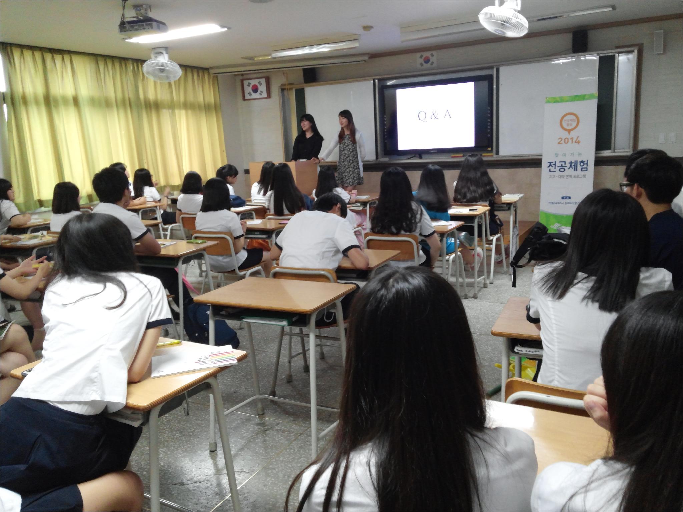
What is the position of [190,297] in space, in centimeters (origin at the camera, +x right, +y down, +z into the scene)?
(-113, 31, 387)

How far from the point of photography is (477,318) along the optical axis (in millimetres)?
4176

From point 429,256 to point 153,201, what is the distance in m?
4.44

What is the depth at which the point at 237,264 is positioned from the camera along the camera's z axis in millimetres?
4281

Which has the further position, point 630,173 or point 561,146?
point 561,146

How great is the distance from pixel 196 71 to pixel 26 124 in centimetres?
302

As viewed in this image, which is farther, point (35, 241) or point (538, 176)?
point (538, 176)

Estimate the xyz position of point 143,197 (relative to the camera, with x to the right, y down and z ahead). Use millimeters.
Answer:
(-2596, -769, 6824)

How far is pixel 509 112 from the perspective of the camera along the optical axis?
727 cm

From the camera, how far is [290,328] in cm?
347

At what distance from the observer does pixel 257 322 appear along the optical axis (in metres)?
2.31

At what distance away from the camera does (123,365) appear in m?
1.57

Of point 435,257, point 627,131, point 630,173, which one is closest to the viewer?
point 630,173

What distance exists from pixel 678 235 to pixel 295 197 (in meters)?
3.50

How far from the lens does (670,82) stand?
6.46 m

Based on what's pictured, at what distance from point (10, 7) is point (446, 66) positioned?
5.51 meters

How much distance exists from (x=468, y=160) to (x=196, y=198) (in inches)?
117

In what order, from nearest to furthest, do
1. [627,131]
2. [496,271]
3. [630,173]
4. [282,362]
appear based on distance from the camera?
[630,173] < [282,362] < [496,271] < [627,131]

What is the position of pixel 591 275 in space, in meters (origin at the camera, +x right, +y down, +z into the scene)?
(0.80, 0.06, 1.66)

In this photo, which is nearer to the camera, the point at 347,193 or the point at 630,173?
the point at 630,173

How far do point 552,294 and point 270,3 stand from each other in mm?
4321

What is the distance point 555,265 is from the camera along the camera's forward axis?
1.78 metres

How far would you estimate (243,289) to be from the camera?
8.29ft
